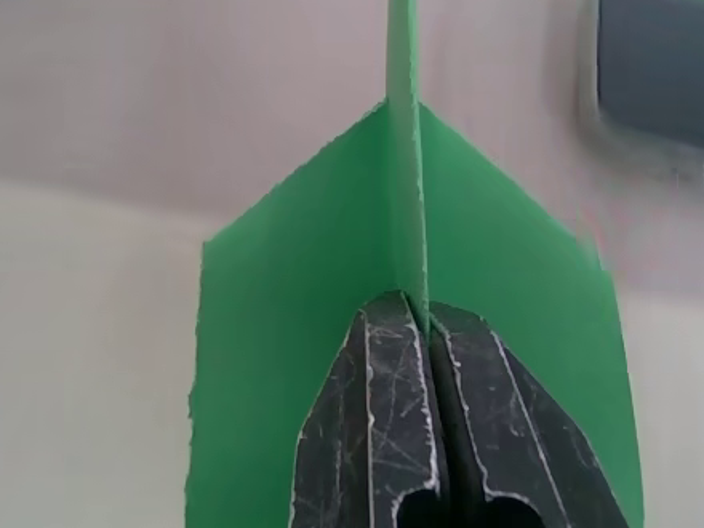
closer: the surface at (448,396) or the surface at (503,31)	The surface at (448,396)
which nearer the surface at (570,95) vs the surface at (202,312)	The surface at (202,312)
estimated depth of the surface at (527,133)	19.8 cm
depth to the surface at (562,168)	19.5 cm
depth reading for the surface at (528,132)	19.8 cm
